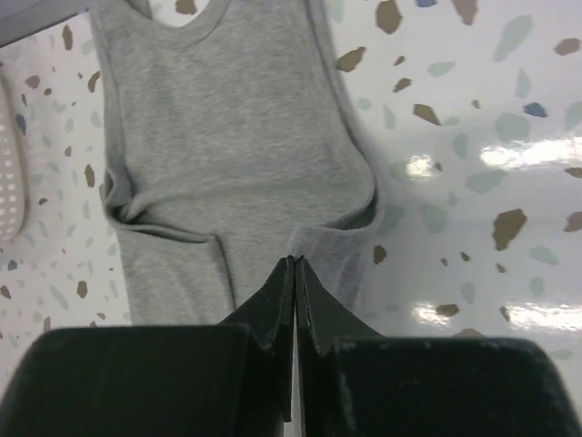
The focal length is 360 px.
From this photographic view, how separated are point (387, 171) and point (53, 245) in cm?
33.2

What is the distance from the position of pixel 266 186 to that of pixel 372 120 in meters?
0.083

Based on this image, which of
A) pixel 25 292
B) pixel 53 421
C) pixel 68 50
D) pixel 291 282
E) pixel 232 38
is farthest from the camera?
pixel 25 292

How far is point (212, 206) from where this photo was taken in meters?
0.271

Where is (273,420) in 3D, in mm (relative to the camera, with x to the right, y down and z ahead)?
(-5, 36, 65)

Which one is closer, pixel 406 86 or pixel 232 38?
pixel 406 86

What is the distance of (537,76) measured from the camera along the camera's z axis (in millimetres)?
182

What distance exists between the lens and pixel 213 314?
11.22 inches

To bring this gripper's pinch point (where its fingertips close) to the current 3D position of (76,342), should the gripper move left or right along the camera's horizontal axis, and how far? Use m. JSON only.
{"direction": "left", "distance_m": 0.019}

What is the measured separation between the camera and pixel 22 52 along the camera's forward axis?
32.9 cm

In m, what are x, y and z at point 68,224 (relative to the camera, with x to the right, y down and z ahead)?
(-0.220, 0.000, 0.339)

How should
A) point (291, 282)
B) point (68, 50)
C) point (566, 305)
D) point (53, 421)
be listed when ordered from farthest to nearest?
point (68, 50)
point (566, 305)
point (291, 282)
point (53, 421)

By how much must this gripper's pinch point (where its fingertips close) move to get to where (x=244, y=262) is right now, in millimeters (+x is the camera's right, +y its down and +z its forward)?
(-39, 11, 118)

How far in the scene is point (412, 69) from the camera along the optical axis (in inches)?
8.04

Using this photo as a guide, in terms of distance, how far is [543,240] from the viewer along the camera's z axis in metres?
0.192

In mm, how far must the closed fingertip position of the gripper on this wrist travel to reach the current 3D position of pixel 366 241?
80

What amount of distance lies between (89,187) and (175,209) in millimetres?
100

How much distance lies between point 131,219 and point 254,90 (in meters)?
0.147

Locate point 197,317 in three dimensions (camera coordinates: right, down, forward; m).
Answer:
(-0.082, 0.076, 0.292)

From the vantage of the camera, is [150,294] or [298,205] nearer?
[298,205]

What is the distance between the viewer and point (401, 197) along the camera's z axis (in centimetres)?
21.7

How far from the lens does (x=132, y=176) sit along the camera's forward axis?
297 mm

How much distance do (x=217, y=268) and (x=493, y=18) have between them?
9.26 inches

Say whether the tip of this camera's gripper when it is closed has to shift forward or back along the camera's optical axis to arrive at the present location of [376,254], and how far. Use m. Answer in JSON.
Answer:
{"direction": "forward", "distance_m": 0.079}

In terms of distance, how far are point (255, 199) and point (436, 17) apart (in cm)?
15.7

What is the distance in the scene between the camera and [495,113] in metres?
0.192

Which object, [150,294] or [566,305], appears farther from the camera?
[150,294]
